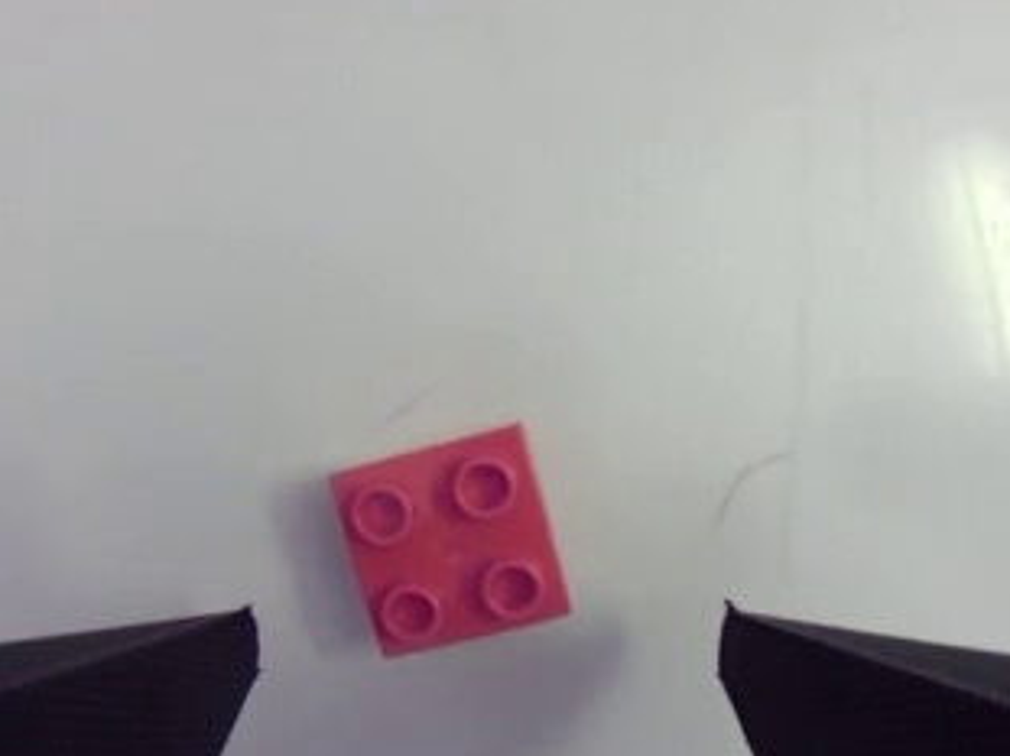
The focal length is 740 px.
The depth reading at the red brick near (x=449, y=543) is twelve centimetres.
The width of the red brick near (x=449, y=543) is three centimetres.
